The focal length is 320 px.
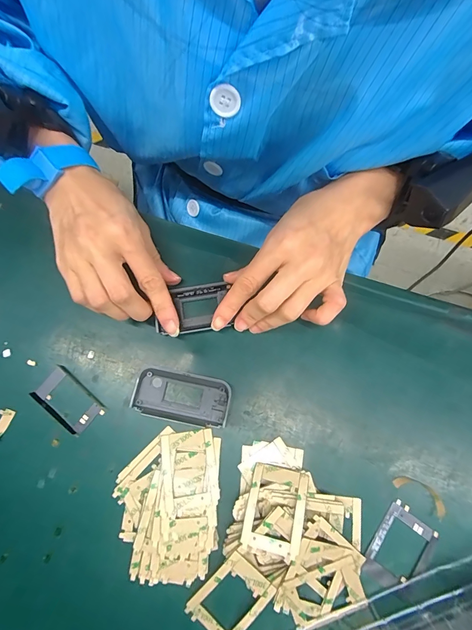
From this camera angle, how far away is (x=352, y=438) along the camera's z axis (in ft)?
0.84

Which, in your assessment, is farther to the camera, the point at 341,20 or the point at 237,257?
the point at 237,257

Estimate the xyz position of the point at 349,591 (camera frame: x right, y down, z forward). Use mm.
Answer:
(80, 194, 226)

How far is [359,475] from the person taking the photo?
0.25 m

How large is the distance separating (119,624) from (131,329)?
211 millimetres

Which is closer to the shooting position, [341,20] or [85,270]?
[341,20]

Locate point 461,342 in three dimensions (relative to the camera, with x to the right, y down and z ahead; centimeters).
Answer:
(19.3, 2.4, 27.6)

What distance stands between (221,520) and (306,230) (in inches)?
8.67

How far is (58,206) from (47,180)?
2.1 cm

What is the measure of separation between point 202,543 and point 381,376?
7.41 inches

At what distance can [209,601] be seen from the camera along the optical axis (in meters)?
0.23

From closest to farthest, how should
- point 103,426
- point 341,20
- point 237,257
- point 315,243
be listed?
1. point 341,20
2. point 315,243
3. point 103,426
4. point 237,257

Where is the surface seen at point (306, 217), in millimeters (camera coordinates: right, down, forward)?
(52, -72, 239)

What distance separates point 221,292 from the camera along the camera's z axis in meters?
0.28

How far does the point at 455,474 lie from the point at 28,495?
0.33 meters

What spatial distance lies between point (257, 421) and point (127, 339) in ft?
0.42

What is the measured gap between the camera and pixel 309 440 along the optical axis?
25.5cm

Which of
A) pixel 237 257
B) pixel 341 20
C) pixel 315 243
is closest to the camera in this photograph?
pixel 341 20

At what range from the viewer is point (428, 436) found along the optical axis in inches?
10.06

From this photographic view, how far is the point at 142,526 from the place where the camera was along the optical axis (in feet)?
0.77

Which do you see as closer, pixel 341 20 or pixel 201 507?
pixel 341 20

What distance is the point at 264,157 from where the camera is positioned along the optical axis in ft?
0.93

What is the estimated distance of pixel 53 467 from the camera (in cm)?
25.0
